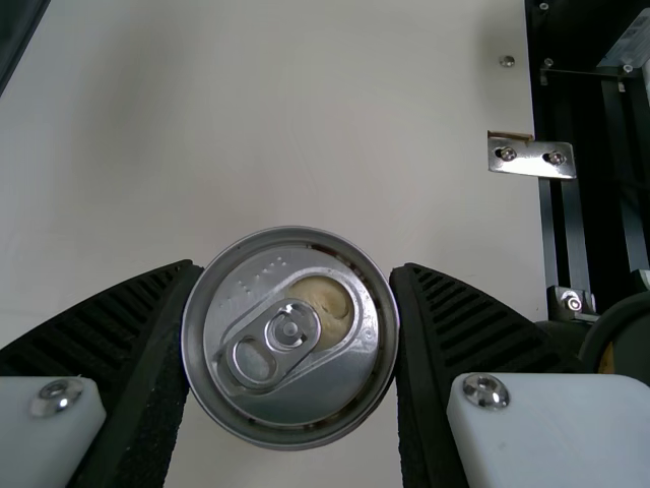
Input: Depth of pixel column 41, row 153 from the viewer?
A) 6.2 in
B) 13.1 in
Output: B
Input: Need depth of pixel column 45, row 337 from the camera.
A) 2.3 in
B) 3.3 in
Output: B
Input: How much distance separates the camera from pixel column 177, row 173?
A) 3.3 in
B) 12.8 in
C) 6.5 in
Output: B
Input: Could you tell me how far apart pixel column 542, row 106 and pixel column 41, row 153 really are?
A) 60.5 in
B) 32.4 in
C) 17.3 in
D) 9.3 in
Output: C
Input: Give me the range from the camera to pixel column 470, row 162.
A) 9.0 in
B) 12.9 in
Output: B
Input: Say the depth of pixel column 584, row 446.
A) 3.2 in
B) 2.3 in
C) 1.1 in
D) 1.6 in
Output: B
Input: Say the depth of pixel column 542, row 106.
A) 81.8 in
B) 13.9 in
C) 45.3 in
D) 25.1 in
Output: B
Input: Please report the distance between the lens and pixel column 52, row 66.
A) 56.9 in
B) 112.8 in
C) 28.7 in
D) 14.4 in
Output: D
